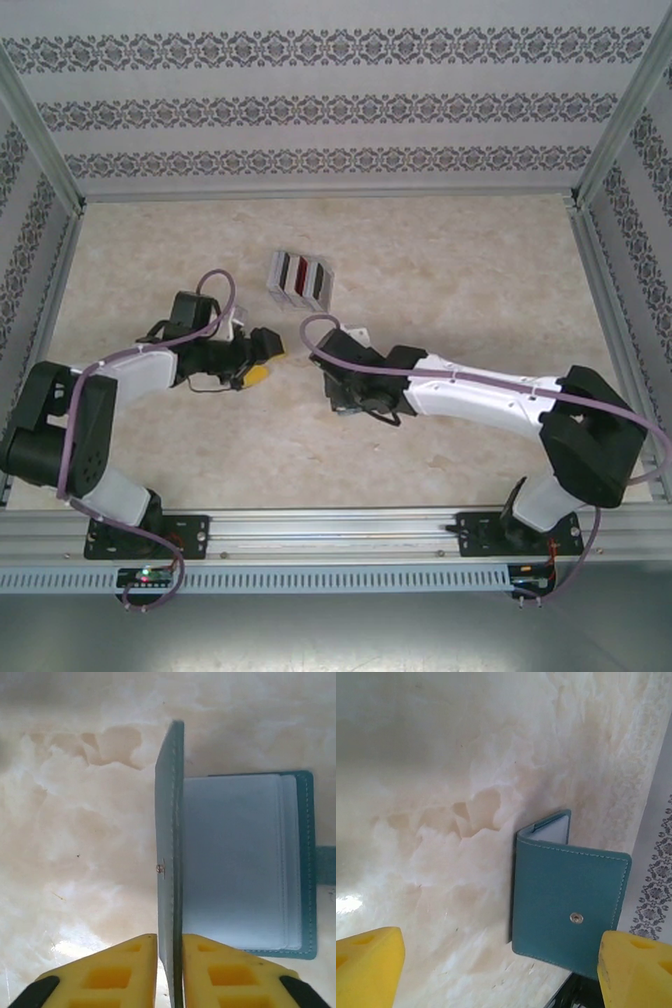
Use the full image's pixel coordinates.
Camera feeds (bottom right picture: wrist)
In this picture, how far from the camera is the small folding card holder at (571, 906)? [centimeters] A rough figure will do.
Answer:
19
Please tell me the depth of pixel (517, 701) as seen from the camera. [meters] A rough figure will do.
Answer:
0.16
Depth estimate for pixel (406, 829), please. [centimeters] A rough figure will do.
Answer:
12
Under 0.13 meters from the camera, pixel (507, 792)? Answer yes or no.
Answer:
No
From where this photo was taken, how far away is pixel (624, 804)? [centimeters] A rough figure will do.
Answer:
45
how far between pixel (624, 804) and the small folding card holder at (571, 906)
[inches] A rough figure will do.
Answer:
13
